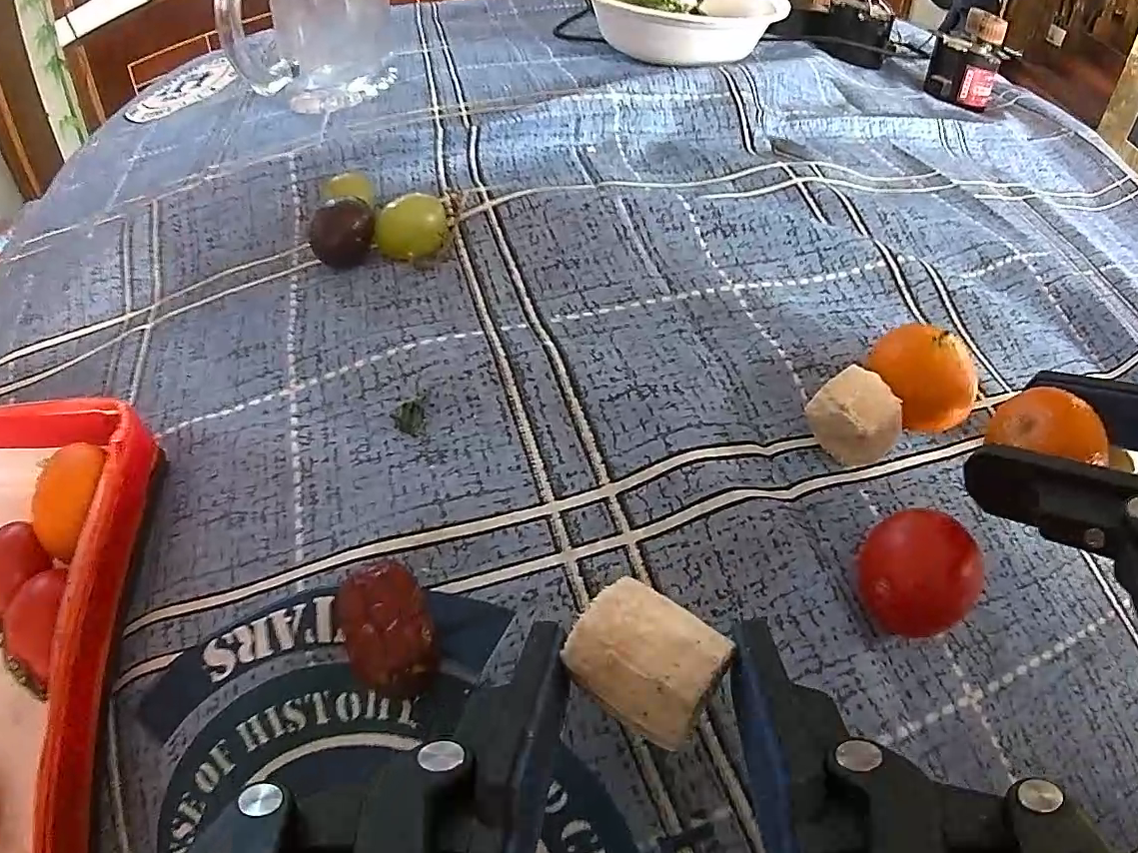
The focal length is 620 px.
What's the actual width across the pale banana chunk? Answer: 1.1 inches
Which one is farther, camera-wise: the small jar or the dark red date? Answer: the small jar
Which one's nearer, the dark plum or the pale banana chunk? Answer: the pale banana chunk
